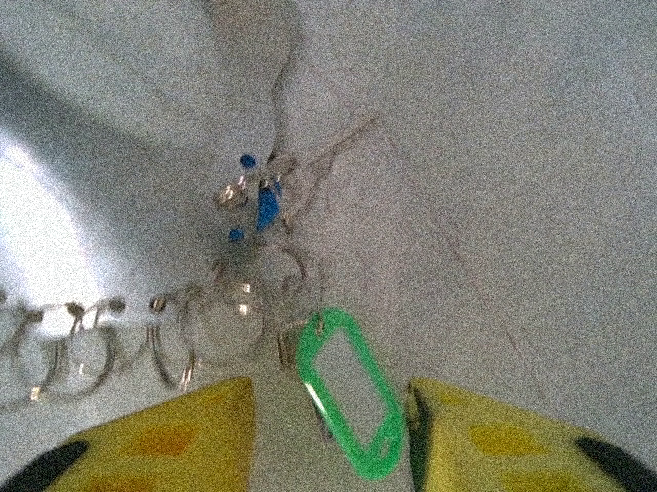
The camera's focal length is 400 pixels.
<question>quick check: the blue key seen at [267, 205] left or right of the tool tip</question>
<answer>Left</answer>
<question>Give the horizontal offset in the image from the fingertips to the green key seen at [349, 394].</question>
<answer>Right 0.6 centimetres</answer>
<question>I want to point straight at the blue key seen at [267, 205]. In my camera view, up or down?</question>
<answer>Up</answer>
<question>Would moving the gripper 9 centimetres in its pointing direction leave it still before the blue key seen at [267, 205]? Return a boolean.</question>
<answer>False</answer>
